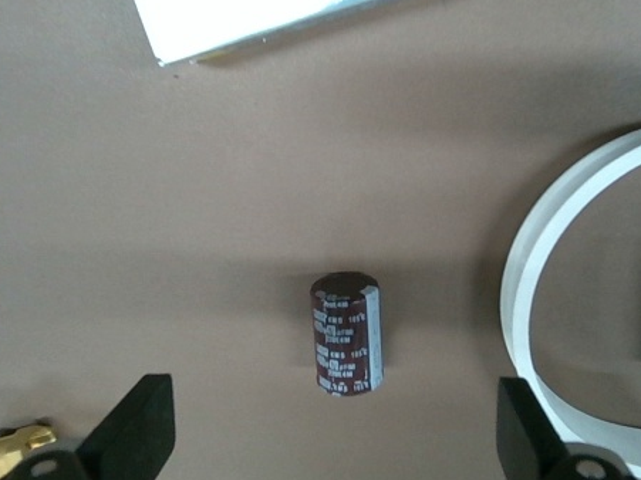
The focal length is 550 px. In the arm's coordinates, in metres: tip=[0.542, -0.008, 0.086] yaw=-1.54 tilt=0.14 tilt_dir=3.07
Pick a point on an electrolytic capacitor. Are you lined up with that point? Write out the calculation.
Electrolytic capacitor: pixel (347, 333)
Where the gripper would land: (346, 314)
Offset right in the image ≈ 0.000 m
Offset up in the image ≈ -0.008 m
Image right, in the arm's axes = (cos(yaw), sin(yaw)) = (cos(-1.54), sin(-1.54)) = (0.031, -1.000)
Image up, in the arm's axes = (-sin(yaw), cos(yaw)) = (1.000, 0.031)
Move = offset right × image right + offset up × image up = 0.000 × (0.031, -1.000) + (-0.008) × (1.000, 0.031) = (-0.008, 0.000) m
Target = tip + move = (0.542, -0.008) + (-0.008, 0.000) = (0.534, -0.008) m
Distance to move = √((-0.008)² + 0.000²) = 0.008 m
Lined up (within 0.02 m)? 0.008 < 0.02, so yes
